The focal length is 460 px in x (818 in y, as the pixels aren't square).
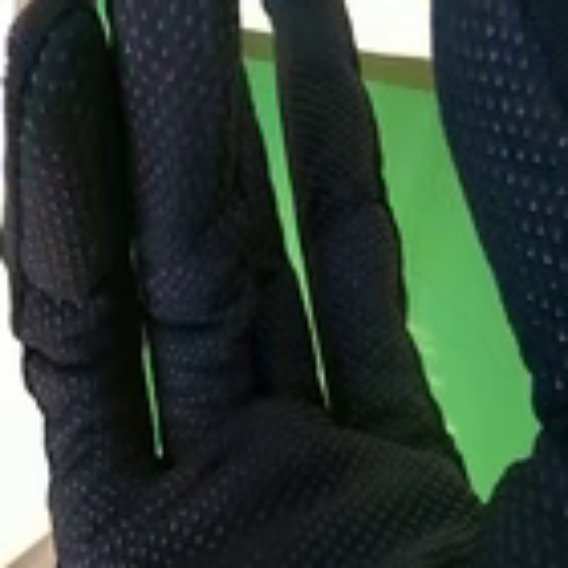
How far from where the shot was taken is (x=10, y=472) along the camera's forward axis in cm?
283.2

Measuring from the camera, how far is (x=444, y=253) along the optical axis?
722 millimetres

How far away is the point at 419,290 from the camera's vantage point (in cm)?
73.1

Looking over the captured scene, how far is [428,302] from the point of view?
72.9 centimetres

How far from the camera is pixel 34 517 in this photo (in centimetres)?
292.8

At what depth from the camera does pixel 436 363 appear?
0.732 m

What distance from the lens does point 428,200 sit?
0.723 metres

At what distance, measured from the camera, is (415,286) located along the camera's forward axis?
0.731 metres

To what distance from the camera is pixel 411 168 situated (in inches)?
28.56
